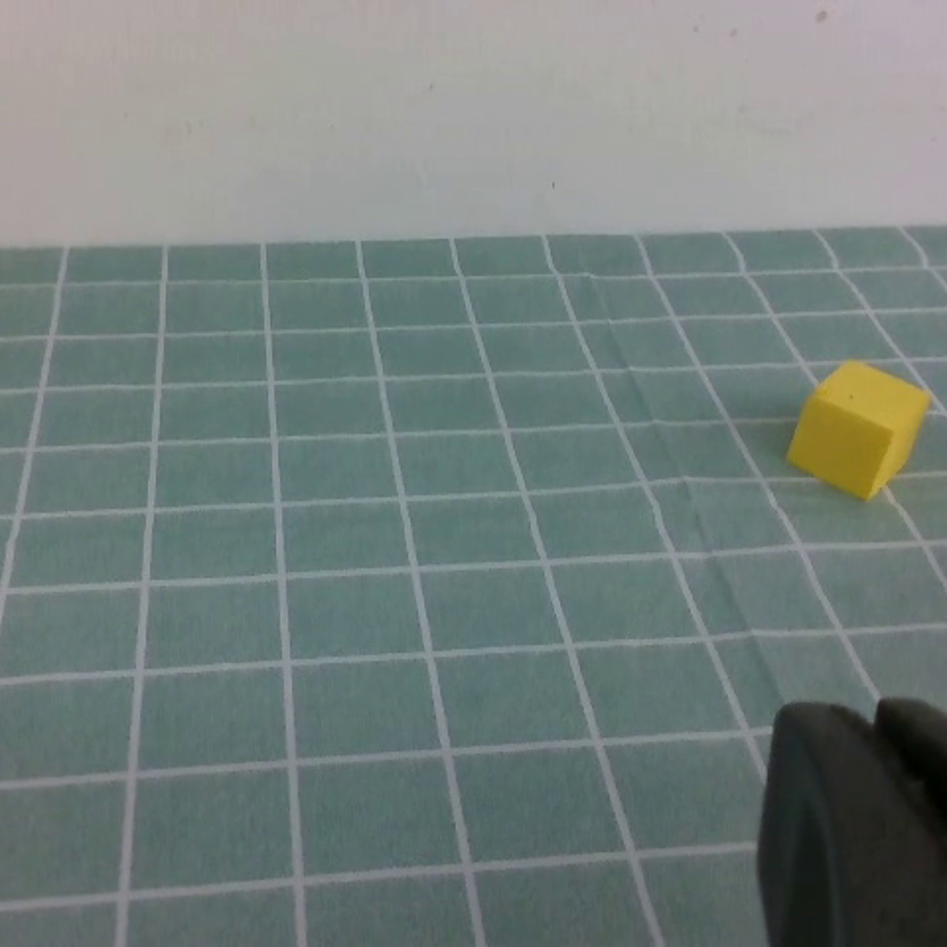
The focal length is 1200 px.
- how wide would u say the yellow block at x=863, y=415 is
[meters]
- About 0.045 m across.
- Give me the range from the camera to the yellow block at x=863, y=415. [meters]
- About 0.463 m from the camera.
